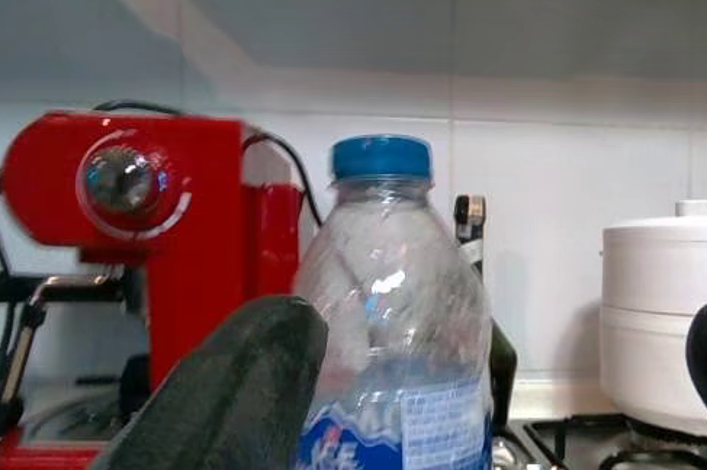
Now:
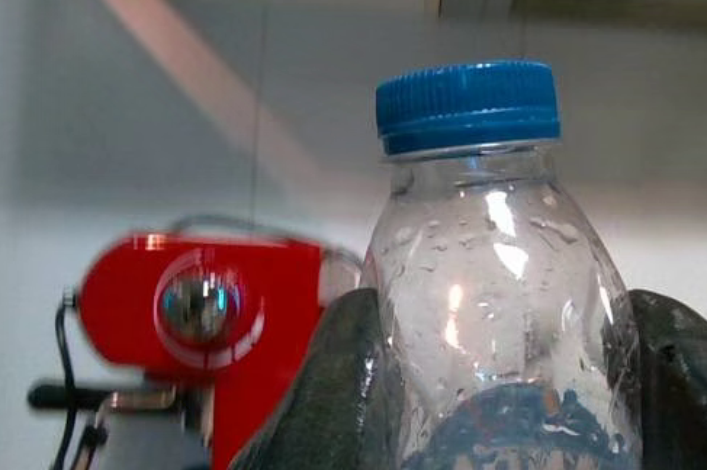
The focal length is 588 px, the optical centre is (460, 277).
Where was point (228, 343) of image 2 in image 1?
[156, 219]
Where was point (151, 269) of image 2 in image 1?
[72, 146]
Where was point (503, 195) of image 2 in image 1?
moved
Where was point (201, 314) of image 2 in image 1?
[127, 190]
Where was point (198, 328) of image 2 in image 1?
[125, 205]
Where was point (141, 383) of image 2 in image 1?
[76, 267]
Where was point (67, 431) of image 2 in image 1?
[7, 318]
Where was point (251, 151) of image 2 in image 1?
[175, 41]
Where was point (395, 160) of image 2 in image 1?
on the gripper
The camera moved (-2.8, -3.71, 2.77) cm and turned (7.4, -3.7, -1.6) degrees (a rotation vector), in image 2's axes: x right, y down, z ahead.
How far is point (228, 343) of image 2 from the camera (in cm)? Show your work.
Same point in image 1: (156, 219)
Lens distortion: small
Without the rotation = (156, 219) rotated by (-7.4, 3.7, 1.6) degrees = (205, 288)
Shift in y = 288 − 343 = -55 px
Pixels from centre = 288 − 277 = 11 px
Depth = (focal length × move down − pixels from centre × move ahead) ÷ shift = (588 × (-3.71) − 11 × 2.77) ÷ (-55) = (-2181.48 − 30.47) ÷ (-55) = -2211.95 ÷ (-55) = 40.2 cm
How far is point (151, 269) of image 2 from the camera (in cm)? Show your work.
Same point in image 1: (72, 146)
Lens distortion: small
Without the rotation = (72, 146) rotated by (-7.4, 3.7, 1.6) degrees = (134, 218)
Shift in y = 218 − 269 = -51 px
Pixels from centre = 218 − 277 = -59 px
Depth = (focal length × move down − pixels from centre × move ahead) ÷ shift = (588 × (-3.71) − (-59) × 2.77) ÷ (-51) = (-2181.48 − (-163.43)) ÷ (-51) = -2018.05 ÷ (-51) = 39.6 cm
